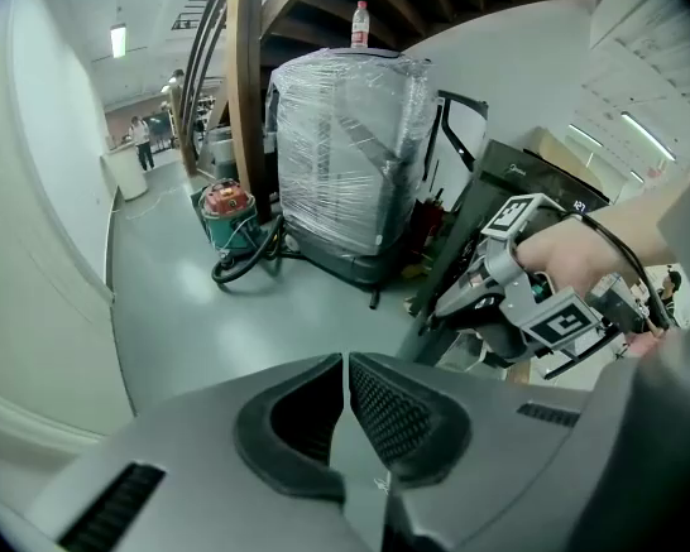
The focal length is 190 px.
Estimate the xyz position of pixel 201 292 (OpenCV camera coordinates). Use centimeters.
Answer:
(-82.9, 10.7, 94.8)

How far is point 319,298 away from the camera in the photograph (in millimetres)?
1004

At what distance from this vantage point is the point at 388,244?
0.912 metres

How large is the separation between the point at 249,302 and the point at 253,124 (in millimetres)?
1046

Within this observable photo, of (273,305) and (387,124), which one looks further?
(273,305)

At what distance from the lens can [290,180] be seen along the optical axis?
84.0 centimetres

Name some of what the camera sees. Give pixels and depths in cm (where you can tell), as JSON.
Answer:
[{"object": "plastic-wrapped load", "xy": [345, 158], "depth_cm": 64.4}, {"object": "bottle", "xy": [363, 25]}, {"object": "red-and-green canister", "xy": [228, 206], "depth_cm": 86.6}]

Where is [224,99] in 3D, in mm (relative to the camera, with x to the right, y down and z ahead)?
(-982, -1431, 1013)

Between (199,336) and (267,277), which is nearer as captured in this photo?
(199,336)

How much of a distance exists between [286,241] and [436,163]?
1.164 meters

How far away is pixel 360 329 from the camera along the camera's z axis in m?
0.913

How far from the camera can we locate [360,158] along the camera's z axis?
625 millimetres

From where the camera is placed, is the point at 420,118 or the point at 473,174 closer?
the point at 420,118

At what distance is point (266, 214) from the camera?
4.347 feet

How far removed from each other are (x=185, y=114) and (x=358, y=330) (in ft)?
9.739

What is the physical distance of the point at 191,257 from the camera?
1.108 metres

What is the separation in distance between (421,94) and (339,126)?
1.046ft

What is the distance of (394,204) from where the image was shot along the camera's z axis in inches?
29.85
